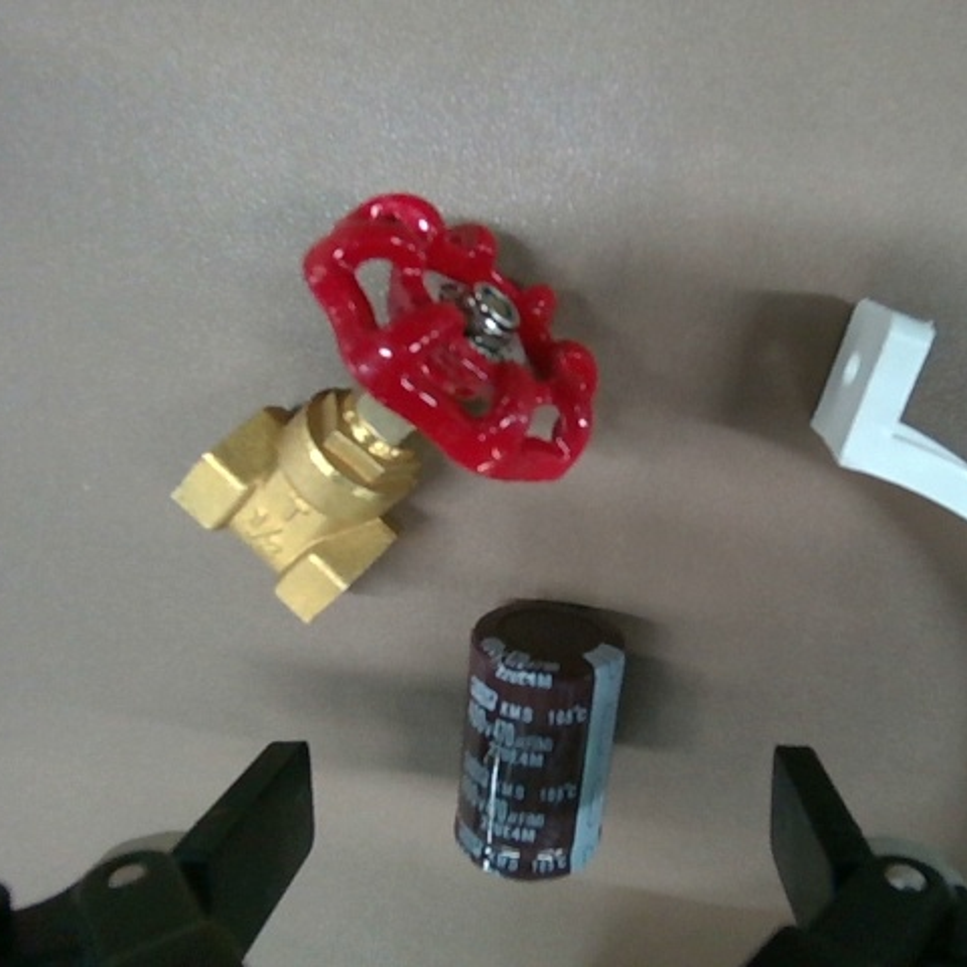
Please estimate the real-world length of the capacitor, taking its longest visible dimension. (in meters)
My estimate is 0.053m.

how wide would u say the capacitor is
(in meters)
Roughly 0.028m.

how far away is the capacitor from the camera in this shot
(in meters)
It's about 0.139m away.

